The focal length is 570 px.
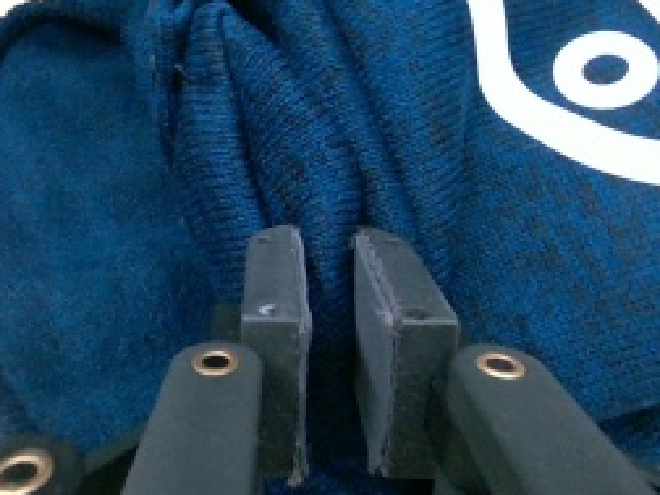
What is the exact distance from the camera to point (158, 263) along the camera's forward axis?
0.417 ft

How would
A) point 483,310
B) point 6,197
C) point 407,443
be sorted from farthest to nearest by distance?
point 6,197 → point 483,310 → point 407,443

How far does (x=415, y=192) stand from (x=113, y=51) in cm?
12.4

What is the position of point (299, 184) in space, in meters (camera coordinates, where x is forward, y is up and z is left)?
(0.101, 0.011, 0.006)

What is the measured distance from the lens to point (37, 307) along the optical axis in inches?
4.76

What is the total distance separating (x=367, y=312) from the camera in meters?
0.085

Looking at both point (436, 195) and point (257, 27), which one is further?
point (257, 27)

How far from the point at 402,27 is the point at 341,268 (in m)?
0.055

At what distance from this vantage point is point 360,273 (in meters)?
0.091

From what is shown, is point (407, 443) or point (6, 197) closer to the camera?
point (407, 443)

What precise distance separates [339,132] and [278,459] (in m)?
0.058

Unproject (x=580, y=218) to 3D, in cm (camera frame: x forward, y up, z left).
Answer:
(10.8, 0.5, -4.5)

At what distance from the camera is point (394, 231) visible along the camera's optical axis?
10.2 cm

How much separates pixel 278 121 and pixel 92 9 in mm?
116

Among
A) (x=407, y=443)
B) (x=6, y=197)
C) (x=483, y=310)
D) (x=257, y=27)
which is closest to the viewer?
(x=407, y=443)

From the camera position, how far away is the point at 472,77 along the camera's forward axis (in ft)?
0.411

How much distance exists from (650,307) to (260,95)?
75 millimetres

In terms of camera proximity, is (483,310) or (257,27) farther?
(257,27)

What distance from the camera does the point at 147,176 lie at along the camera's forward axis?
0.150m

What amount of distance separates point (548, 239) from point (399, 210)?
0.091 ft

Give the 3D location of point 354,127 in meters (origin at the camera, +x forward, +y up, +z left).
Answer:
(0.105, 0.022, -0.004)

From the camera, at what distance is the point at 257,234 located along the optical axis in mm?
96

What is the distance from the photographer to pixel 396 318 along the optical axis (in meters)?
0.073
